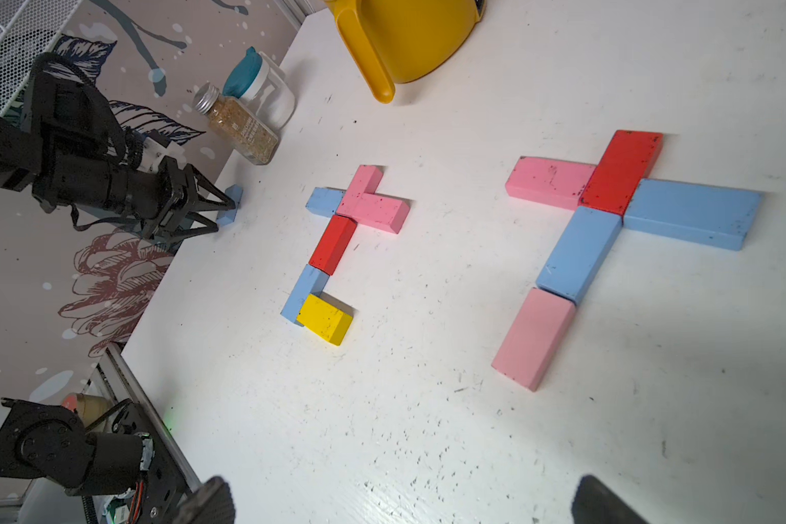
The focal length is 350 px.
The width across the red block located at <627, 161> works out to 30mm.
The image puts the blue block located at <706, 215> at a depth of 200mm.
The span of the pink block located at <545, 315> along its longest direction is 60mm.
The estimated length of the red block located at <627, 161> is 60mm.
To grasp the blue block located at <706, 215>, the gripper must open about 32mm.
Measured from the camera, the pink block located at <545, 315> is 228mm away.
